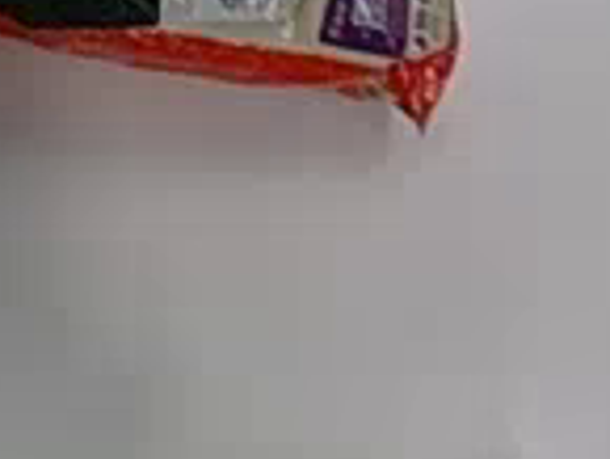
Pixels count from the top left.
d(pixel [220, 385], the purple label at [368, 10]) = 0.122 meters
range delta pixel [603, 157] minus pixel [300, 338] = 0.077 meters
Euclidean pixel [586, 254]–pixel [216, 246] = 0.161 meters
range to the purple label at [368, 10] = 0.277 meters
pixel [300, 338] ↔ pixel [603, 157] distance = 0.165 meters
